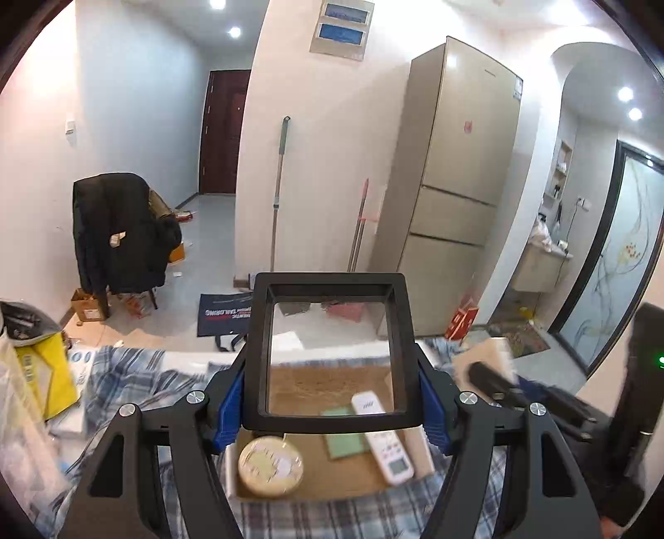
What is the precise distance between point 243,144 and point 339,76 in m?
0.707

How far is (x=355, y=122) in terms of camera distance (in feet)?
4.328

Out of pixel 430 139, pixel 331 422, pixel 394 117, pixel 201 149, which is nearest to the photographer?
pixel 331 422

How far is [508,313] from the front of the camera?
2.127 meters

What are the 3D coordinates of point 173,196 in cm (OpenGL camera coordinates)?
(-212.2, 112.3, -281.7)

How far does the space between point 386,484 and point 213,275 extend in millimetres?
1916

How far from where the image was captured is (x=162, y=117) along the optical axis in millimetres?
1964

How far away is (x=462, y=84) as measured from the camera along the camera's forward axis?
32.04 inches

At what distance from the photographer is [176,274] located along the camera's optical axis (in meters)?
1.780

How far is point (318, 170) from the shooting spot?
4.742ft

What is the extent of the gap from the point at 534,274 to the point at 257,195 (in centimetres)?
212.8

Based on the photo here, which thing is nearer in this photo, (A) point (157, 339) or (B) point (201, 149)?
(A) point (157, 339)

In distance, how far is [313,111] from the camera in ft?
4.119

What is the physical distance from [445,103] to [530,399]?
4.001 feet

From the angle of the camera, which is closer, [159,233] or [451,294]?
[159,233]

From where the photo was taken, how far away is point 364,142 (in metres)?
1.386

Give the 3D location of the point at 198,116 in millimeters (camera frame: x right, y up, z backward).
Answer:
(-2068, 2544, -2972)

